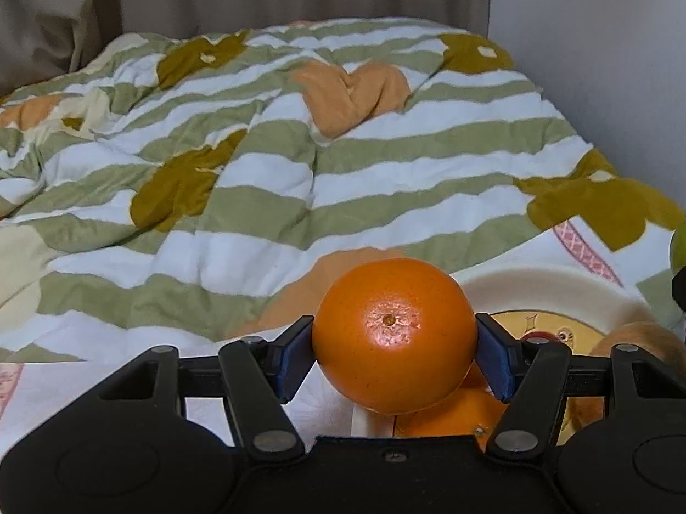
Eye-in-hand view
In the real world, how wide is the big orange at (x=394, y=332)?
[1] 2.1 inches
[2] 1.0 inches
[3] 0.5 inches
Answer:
1
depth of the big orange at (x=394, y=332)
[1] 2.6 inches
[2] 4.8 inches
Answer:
2
